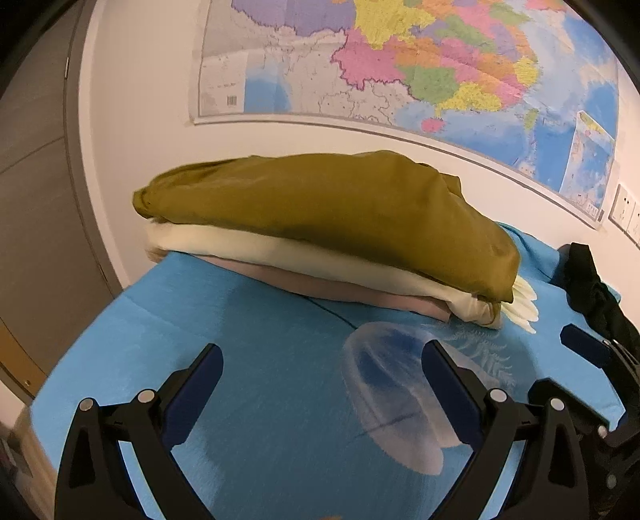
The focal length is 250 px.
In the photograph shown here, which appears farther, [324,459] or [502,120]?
[502,120]

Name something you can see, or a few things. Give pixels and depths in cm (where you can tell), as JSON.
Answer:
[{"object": "cream cloth", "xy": [280, 252], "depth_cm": 22.6}, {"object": "pale pink cloth", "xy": [320, 286], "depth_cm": 23.5}, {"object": "blue bedspread", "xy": [260, 360], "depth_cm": 18.3}, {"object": "olive cloth", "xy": [332, 208], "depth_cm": 20.9}, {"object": "black cloth", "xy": [592, 288]}]

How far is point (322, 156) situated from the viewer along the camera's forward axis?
0.259 metres

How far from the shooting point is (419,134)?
35.9cm

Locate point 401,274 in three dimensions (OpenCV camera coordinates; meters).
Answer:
(0.074, 0.003, 0.213)

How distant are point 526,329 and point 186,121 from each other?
0.780m

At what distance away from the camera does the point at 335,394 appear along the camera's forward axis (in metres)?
0.167

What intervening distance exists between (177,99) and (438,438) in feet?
2.500

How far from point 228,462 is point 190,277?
0.622 ft

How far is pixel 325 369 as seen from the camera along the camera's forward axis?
183 millimetres

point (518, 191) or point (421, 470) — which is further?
point (518, 191)

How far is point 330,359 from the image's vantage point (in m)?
0.190

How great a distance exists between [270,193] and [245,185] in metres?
0.035

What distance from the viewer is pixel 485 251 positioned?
198 millimetres

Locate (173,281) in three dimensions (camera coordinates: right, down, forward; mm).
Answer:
(-158, 10, 234)

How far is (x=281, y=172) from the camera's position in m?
0.249

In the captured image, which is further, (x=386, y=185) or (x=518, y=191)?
(x=518, y=191)

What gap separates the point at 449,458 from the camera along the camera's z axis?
0.401 ft
